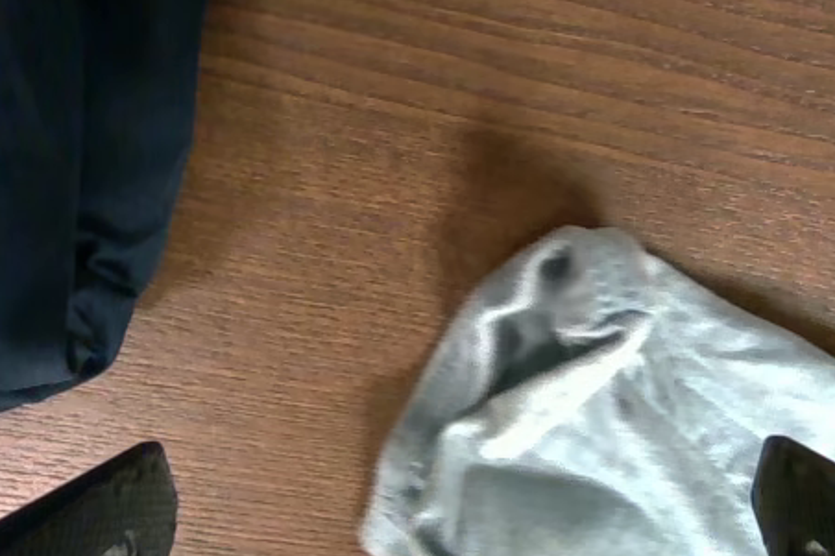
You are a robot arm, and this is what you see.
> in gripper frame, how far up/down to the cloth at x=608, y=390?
down by 3.0 centimeters
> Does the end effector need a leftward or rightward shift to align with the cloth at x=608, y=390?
right
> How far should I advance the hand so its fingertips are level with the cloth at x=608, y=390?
around 5.8 centimeters
